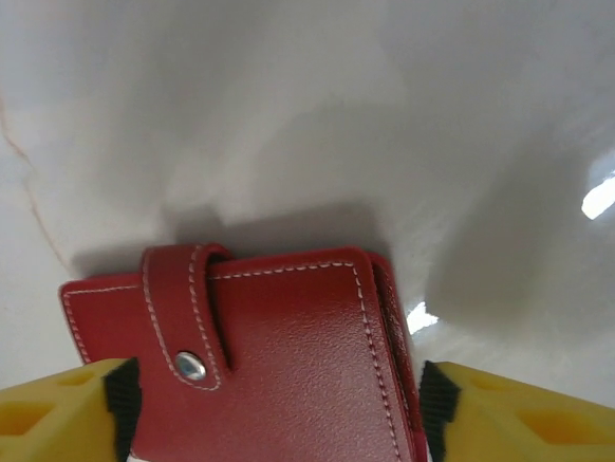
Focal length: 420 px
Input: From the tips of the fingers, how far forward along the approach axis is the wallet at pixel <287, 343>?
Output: 0.5 inches
